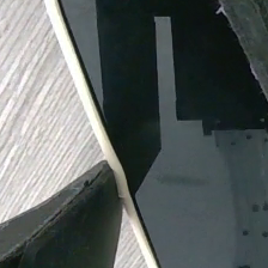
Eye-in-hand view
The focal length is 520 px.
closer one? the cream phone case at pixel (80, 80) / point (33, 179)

cream phone case at pixel (80, 80)

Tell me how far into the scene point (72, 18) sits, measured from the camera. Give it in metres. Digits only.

0.121

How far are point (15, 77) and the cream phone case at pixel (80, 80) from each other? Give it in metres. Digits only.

0.140

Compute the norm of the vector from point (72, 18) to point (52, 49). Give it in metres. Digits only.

0.135

